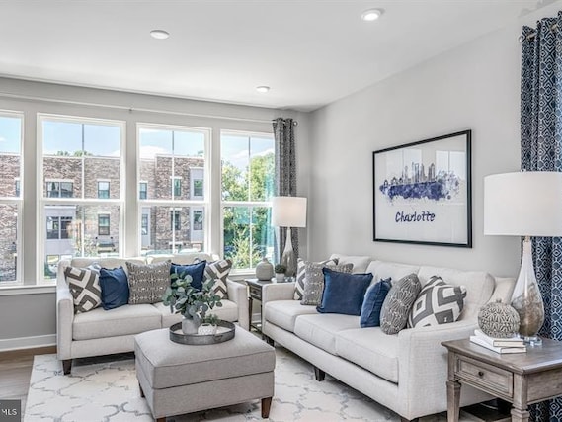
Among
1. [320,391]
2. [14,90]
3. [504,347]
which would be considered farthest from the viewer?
[14,90]

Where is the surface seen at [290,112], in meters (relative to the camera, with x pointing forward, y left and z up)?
(5.62, -0.12, 1.24)

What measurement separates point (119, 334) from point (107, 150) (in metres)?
2.05

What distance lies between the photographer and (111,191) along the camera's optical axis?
4787 mm

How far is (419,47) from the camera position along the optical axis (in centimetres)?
359

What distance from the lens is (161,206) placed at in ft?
16.4

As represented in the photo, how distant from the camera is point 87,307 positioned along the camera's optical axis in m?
3.80

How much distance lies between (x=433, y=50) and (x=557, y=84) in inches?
45.8

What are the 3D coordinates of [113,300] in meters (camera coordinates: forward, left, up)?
(3.94, 1.49, -0.80)

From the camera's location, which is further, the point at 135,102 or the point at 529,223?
the point at 135,102

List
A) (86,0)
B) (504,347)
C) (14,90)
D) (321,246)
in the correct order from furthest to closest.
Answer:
(321,246) > (14,90) > (86,0) > (504,347)

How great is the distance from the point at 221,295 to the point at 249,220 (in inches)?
50.7

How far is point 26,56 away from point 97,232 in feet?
6.01

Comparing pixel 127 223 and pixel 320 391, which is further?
pixel 127 223

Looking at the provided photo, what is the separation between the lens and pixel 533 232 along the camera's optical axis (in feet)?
7.77

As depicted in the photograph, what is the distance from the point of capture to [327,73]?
4.21 metres

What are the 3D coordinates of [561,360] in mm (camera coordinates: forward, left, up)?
(2210, -1358, -722)

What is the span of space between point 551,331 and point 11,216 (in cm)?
465

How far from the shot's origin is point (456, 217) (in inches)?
140

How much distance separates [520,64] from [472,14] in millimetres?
473

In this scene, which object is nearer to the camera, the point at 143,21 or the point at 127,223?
the point at 143,21

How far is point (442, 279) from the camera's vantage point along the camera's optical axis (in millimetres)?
3268

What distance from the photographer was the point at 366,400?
3161mm
